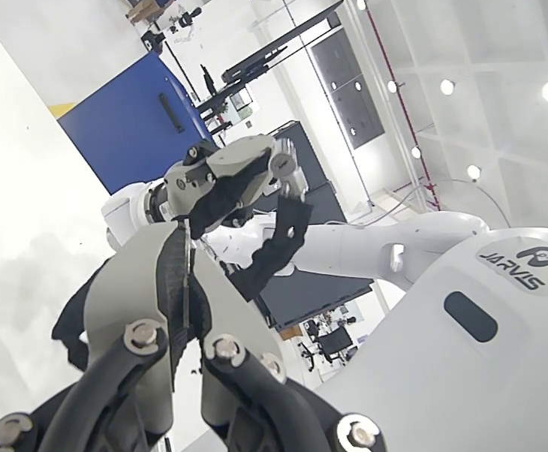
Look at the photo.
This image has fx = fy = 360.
From the viewpoint of this photo, the spot at [83, 46] is three hundred thirty-one centimetres away.
In this image, the depth of the spot at [115, 232] is roughly forty centimetres.
In camera coordinates, the spot at [526, 427] has a depth of thirty centimetres.
By my estimate, the spot at [537, 46] is four hundred eighty-eight centimetres from the camera.
